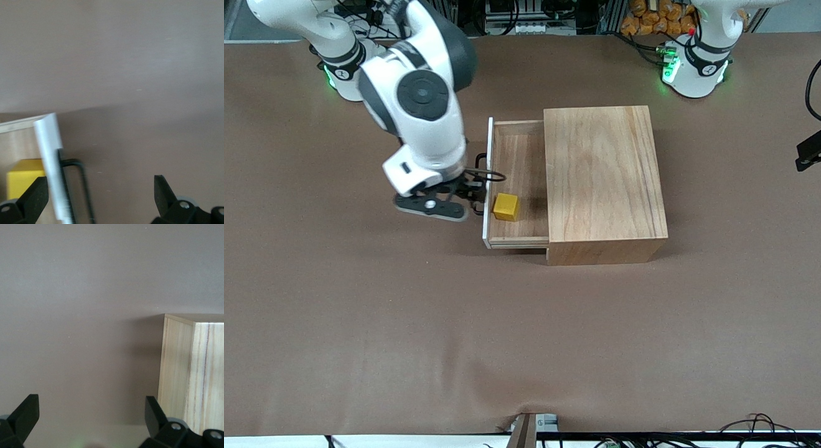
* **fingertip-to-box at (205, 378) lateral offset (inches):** 9.1 to the right
